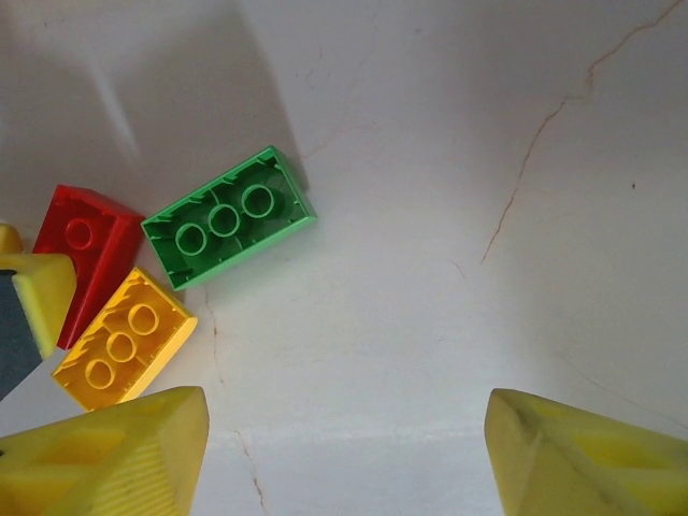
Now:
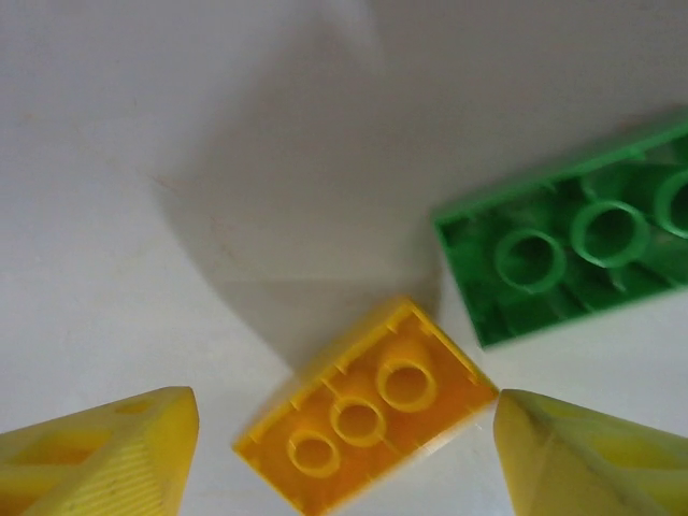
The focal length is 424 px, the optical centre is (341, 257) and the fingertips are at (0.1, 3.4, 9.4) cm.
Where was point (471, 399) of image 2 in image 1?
[174, 321]
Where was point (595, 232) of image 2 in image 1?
[219, 220]
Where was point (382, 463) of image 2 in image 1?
[136, 373]
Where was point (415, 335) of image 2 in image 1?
[144, 290]
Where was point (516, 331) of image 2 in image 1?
[188, 278]
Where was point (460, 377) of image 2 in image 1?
[168, 310]
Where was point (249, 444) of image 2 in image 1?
[63, 374]
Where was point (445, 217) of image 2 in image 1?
[144, 219]
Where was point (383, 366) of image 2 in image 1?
[130, 310]
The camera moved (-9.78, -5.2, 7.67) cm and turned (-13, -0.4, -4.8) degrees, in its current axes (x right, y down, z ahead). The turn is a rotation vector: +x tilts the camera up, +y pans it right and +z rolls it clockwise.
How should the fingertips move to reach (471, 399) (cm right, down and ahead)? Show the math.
Match in image 1: (174, 321)
Lens distortion: small
Without the rotation = (174, 321) rotated by (13, 0.4, 4.8) degrees = (177, 210)
Shift in x = 177 − 471 = -294 px
Pixels from centre = 177 − 341 = -164 px
Depth = (focal length × move right − pixels from centre × move ahead) ÷ shift = (424 × (-9.78) − (-164) × 7.67) ÷ (-294) = (-4146.72 − (-1257.88)) ÷ (-294) = -2888.84 ÷ (-294) = 9.8 cm
Right of the camera = (x − centre x) × depth ÷ focal length = (471 − 341) × 9.8 ÷ 424 = 3.0 cm
Down from the camera = (y − centre y) × depth ÷ focal length = (399 − 257) × 9.8 ÷ 424 = 3.3 cm
Offset = (right, down, depth) − fingertips = (3.0, 3.3, 9.8) − (0.1, 3.4, 9.4) = (2.9, -0.1, 0.4) cm
Between the fingers? maybe
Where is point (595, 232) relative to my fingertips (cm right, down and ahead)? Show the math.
Match in image 1: (219, 220)
Lens distortion: small
Without the rotation = (219, 220) rotated by (13, 0.4, 4.8) degrees = (224, 109)
Shift in x = 224 − 595 = -371 px
Pixels from centre = 224 − 341 = -117 px
Depth = (focal length × move right − pixels from centre × move ahead) ÷ shift = (424 × (-9.78) − (-117) × 7.67) ÷ (-371) = (-4146.72 − (-897.39)) ÷ (-371) = -3249.33 ÷ (-371) = 8.8 cm
Right of the camera = (x − centre x) × depth ÷ focal length = (595 − 341) × 8.8 ÷ 424 = 5.3 cm
Down from the camera = (y − centre y) × depth ÷ focal length = (232 − 257) × 8.8 ÷ 424 = -0.5 cm
Offset = (right, down, depth) − fingertips = (5.3, -0.5, 8.8) − (0.1, 3.4, 9.4) = (5.2, -3.9, -0.6) cm
Between the fingers? no
